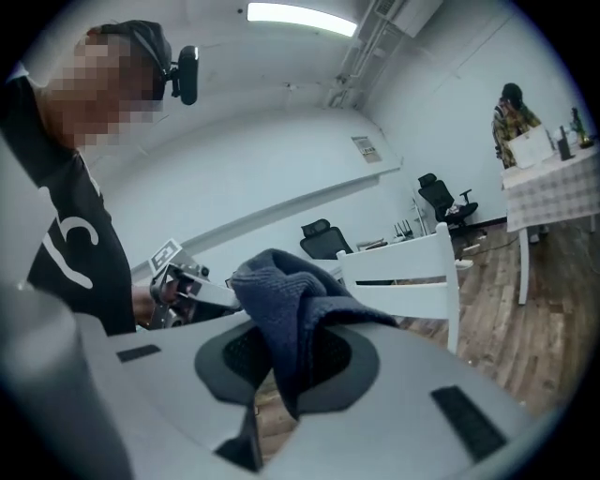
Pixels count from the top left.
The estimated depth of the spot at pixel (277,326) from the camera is 2.9 inches.
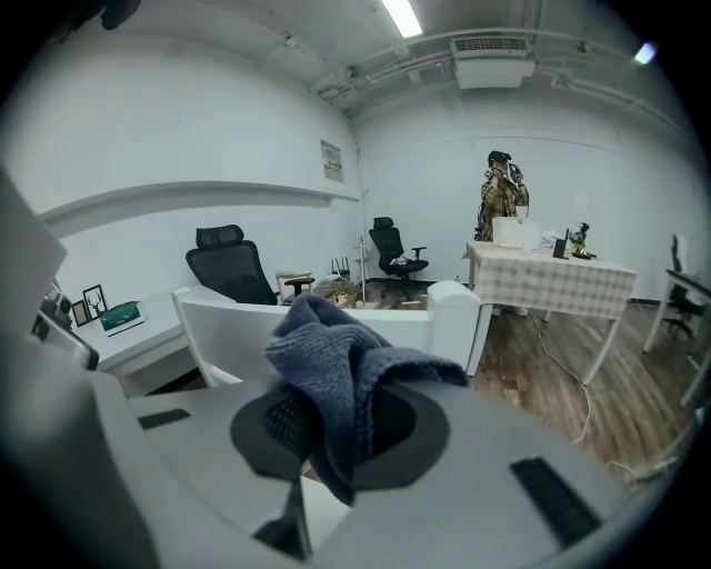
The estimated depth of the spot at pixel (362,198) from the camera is 102.6 inches.
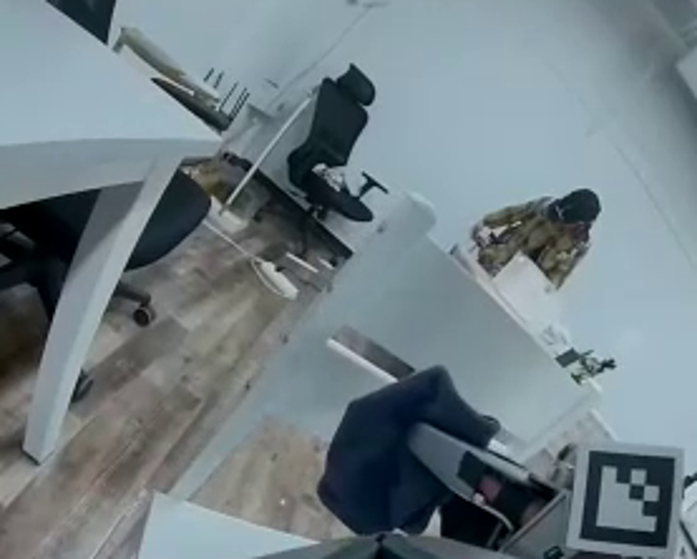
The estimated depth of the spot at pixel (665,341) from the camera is 106.4 inches.
